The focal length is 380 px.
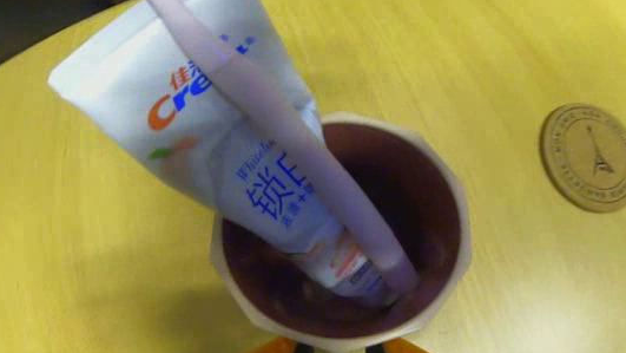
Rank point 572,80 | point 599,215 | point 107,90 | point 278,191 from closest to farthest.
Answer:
point 107,90 → point 278,191 → point 599,215 → point 572,80

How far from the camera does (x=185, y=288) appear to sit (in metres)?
0.192

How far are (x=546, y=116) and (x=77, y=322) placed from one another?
0.337m

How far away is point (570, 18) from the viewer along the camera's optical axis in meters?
0.242

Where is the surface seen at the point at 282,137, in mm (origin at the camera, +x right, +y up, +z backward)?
(-6, 9, -75)

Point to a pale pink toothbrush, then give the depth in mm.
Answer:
(232, 70), 66 mm

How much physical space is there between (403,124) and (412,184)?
0.115 m

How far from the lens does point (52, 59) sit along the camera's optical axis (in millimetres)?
275

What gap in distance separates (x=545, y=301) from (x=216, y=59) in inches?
8.19

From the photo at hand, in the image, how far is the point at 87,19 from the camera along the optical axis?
11.41 inches

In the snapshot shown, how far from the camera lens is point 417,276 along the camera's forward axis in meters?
0.106

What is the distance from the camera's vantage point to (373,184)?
0.409 feet

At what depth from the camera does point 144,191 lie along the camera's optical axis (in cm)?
21.6

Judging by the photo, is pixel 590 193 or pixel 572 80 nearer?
pixel 590 193

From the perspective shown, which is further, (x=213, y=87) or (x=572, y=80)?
(x=572, y=80)

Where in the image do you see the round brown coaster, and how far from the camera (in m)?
(591, 157), 0.196 m

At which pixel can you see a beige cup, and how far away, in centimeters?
(460, 243), 8.9 centimeters

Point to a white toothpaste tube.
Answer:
(142, 87)

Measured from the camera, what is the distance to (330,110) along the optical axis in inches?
8.88

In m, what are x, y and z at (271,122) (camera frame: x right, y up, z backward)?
(-0.008, 0.012, -0.073)

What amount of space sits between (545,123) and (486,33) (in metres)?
0.091
